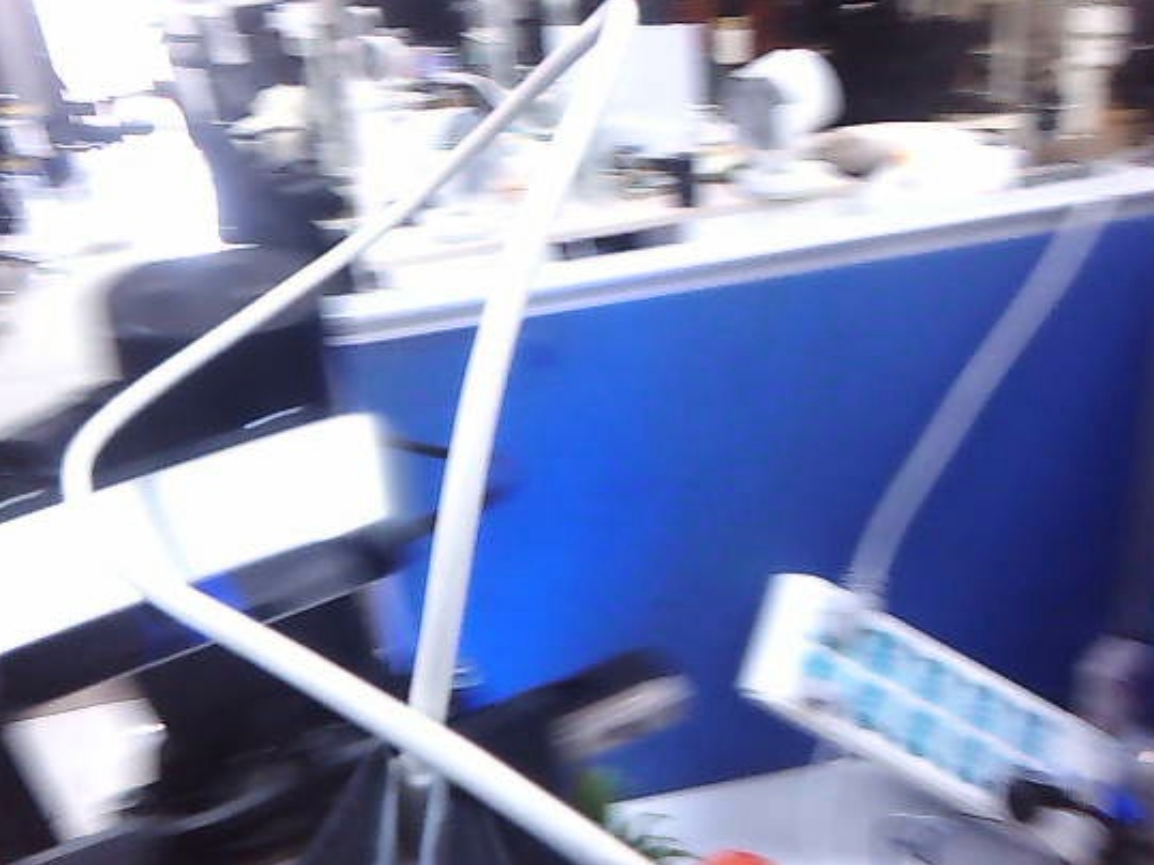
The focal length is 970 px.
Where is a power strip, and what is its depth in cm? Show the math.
Pixel: (848, 673)
Edge pixels: (902, 777), (964, 658)
Size in pixels = sqrt((964 - 902)^2 + (777 - 658)^2) = 134 px
True size ≈ 10.2 cm
Distance from the camera = focal length * true size / size in pixels = 970 * 10.2 / 134 = 73.8 cm
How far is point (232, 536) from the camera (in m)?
0.157
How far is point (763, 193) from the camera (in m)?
2.250
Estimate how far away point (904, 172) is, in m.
2.301
